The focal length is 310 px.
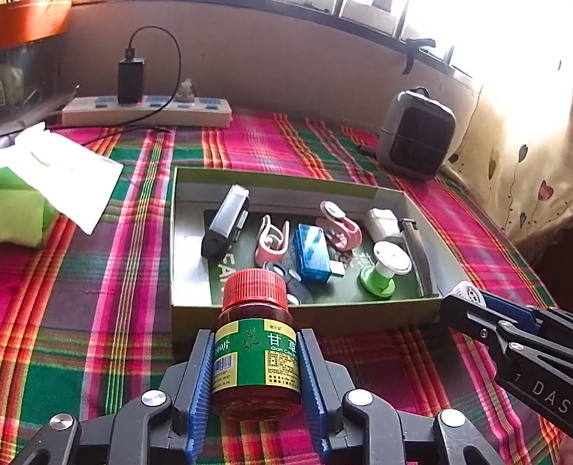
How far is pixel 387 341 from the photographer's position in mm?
211

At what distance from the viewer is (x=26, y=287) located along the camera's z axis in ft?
0.52

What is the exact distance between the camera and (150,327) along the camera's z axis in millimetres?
169

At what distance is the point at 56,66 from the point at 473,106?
944 mm

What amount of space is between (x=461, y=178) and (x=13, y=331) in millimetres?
724

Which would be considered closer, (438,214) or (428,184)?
(438,214)

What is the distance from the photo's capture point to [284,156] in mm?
415

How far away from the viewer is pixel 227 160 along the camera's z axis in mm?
347

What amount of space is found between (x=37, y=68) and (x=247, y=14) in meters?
0.41

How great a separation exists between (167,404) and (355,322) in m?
0.15

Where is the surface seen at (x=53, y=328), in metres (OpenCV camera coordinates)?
(-0.142, 0.057, 0.145)

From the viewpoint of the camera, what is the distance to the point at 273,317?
0.11 m

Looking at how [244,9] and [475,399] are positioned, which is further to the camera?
[244,9]

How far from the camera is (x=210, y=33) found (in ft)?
1.63

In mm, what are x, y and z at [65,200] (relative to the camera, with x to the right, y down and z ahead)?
(-165, -28, 192)

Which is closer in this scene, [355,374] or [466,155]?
[355,374]

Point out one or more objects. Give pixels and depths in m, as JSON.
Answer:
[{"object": "green cardboard box", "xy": [304, 312], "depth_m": 0.172}, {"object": "green tissue pack", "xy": [6, 214], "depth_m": 0.157}, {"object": "brown medicine bottle", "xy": [256, 360], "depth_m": 0.094}]

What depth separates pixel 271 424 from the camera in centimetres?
14.4
